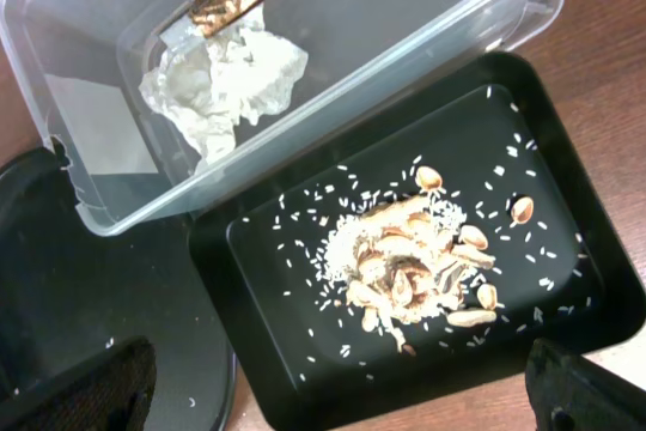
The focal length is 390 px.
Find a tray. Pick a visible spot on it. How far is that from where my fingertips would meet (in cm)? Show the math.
Where the fingertips would meet: at (337, 357), depth: about 9.5 cm
Tray: at (481, 113), depth: about 27.1 cm
Ahead = object depth - fingertip depth = 27.1 - 9.5 = 17.6 cm
Right of the fingertips: about 10.0 cm
Down from the fingertips: about -10.6 cm
Total distance = sqrt(ahead^2 + right^2 + down^2) = sqrt(17.6^2 + 10.0^2 + (-10.6)^2) = 22.8 cm
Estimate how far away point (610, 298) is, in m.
0.253
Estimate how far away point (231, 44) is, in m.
0.279
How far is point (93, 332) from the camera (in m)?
0.398
